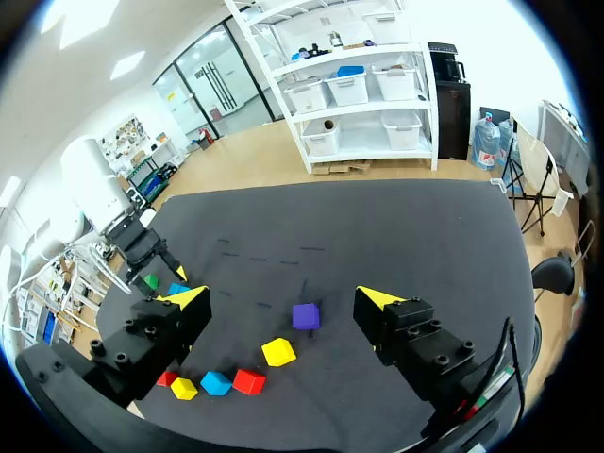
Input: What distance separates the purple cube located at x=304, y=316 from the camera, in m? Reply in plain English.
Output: From the viewpoint of this photo, the purple cube located at x=304, y=316 is 0.235 m away.
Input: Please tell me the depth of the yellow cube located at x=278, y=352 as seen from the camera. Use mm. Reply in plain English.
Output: The range from the camera to the yellow cube located at x=278, y=352 is 212 mm.
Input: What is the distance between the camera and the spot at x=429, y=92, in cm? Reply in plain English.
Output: The estimated depth of the spot at x=429, y=92 from the camera is 84.3 cm.
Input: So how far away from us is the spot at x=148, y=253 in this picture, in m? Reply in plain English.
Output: The spot at x=148, y=253 is at a depth of 0.290 m.
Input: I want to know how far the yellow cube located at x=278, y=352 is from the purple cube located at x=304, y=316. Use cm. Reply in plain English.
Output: A straight line from the yellow cube located at x=278, y=352 to the purple cube located at x=304, y=316 would be 5.9 cm long.
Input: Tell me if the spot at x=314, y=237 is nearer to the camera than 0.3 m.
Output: no
